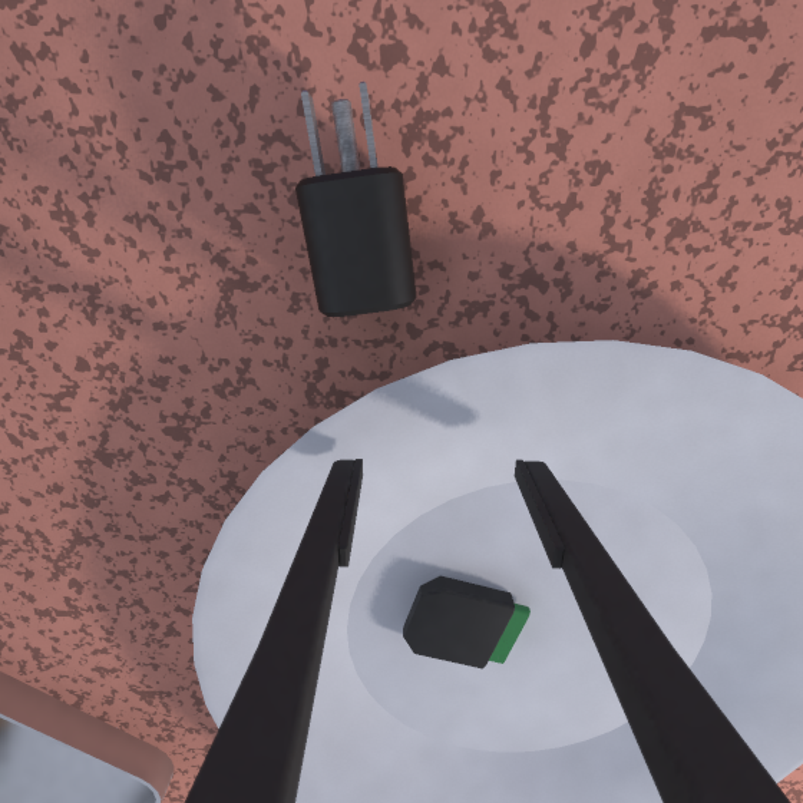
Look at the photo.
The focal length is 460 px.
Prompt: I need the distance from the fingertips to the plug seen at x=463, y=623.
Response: 7.3 centimetres from the fingertips.

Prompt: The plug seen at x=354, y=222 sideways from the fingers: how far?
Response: It comes to 2.1 centimetres left.

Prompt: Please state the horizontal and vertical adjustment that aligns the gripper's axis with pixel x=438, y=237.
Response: Approximately 0.0 centimetres left and 6.1 centimetres up.

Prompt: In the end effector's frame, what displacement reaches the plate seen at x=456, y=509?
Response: Roughly 0.8 centimetres right, 2.8 centimetres down and 1.9 centimetres forward.

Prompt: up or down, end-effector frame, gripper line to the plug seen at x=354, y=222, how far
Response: It's 6.5 centimetres up.

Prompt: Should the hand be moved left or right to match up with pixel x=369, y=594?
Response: Going by the photo, left.

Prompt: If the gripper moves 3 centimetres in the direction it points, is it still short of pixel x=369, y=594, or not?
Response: No.

